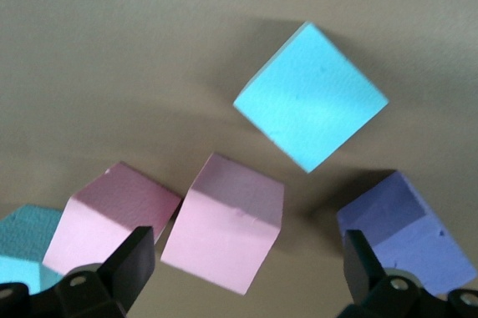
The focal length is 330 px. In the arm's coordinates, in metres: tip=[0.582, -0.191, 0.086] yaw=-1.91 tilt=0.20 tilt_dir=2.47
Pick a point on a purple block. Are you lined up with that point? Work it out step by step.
Purple block: at (407, 236)
Spot straight below the gripper: (264, 170)
Offset right in the image ≈ 0.093 m
Offset up in the image ≈ -0.018 m
Image right, in the arm's axes = (cos(yaw), sin(yaw)) = (cos(-1.91), sin(-1.91)) = (-0.333, -0.943)
Image up, in the arm's axes = (-sin(yaw), cos(yaw)) = (0.943, -0.333)
Move = offset right × image right + offset up × image up = 0.093 × (-0.333, -0.943) + (-0.018) × (0.943, -0.333) = (-0.048, -0.082) m
Target = tip + move = (0.582, -0.191) + (-0.048, -0.082) = (0.534, -0.273) m
Distance to move = √((-0.048)² + (-0.082)²) = 0.095 m
Lined up (within 0.02 m)? 0.095 ≥ 0.02, so no
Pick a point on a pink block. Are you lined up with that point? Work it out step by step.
Pink block: at (226, 230)
Spot straight below the gripper: (264, 170)
Offset right in the image ≈ -0.019 m
Offset up in the image ≈ -0.014 m
Image right, in the arm's axes = (cos(yaw), sin(yaw)) = (cos(-1.91), sin(-1.91)) = (-0.333, -0.943)
Image up, in the arm's axes = (-sin(yaw), cos(yaw)) = (0.943, -0.333)
Move = offset right × image right + offset up × image up = -0.019 × (-0.333, -0.943) + (-0.014) × (0.943, -0.333) = (-0.007, 0.023) m
Target = tip + move = (0.582, -0.191) + (-0.007, 0.023) = (0.575, -0.168) m
Distance to move = √((-0.007)² + 0.023²) = 0.024 m
Lined up (within 0.02 m)? 0.024 ≥ 0.02, so no
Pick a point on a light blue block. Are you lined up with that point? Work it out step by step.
Light blue block: at (309, 99)
Spot straight below the gripper: (264, 170)
Offset right in the image ≈ 0.030 m
Offset up in the image ≈ 0.070 m
Image right, in the arm's axes = (cos(yaw), sin(yaw)) = (cos(-1.91), sin(-1.91)) = (-0.333, -0.943)
Image up, in the arm's axes = (-sin(yaw), cos(yaw)) = (0.943, -0.333)
Move = offset right × image right + offset up × image up = 0.030 × (-0.333, -0.943) + 0.070 × (0.943, -0.333) = (0.056, -0.052) m
Target = tip + move = (0.582, -0.191) + (0.056, -0.052) = (0.638, -0.243) m
Distance to move = √(0.056² + (-0.052)²) = 0.076 m
Lined up (within 0.02 m)? 0.076 ≥ 0.02, so no
